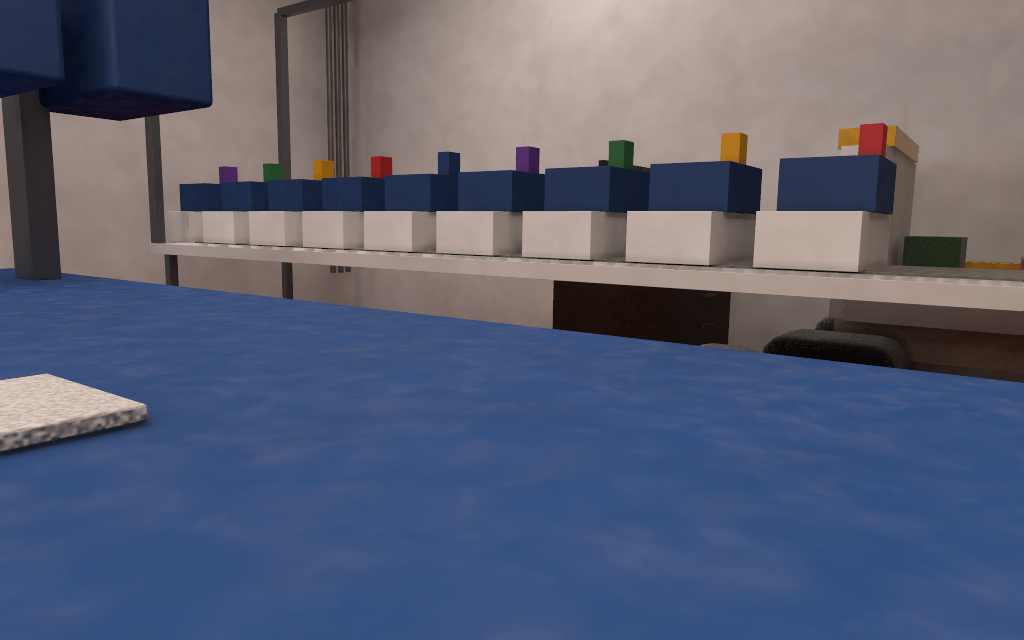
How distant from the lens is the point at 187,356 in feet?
2.368

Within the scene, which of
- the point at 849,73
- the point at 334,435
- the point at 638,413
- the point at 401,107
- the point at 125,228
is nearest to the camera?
the point at 334,435

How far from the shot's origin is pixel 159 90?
4.753 feet

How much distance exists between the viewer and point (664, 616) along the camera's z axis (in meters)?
0.251

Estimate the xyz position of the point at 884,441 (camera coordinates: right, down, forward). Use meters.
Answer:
(0.248, 0.081, 0.465)

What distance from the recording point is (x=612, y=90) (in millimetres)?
5745

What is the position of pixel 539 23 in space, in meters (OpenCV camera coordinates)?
(0.240, -2.589, 6.085)

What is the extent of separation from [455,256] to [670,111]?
2893 mm

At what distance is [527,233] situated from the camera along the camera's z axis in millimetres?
3203

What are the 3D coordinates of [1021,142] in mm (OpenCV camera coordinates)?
(3083, -1074, 4216)

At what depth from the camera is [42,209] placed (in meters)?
1.593

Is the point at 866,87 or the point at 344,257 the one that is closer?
the point at 344,257

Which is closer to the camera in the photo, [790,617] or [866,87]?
[790,617]

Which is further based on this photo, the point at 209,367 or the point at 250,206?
the point at 250,206

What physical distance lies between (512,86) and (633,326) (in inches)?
116.59

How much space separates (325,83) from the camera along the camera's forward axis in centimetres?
717.6

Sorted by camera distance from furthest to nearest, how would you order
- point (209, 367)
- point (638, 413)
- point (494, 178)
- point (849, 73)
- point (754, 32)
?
point (754, 32), point (849, 73), point (494, 178), point (209, 367), point (638, 413)

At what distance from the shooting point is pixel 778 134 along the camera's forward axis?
5.024m

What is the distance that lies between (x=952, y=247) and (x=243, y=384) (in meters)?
3.771

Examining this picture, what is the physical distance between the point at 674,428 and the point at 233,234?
4542mm

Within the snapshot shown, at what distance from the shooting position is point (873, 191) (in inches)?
97.24

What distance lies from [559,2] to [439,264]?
3718 mm

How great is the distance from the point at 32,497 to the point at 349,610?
0.207 metres
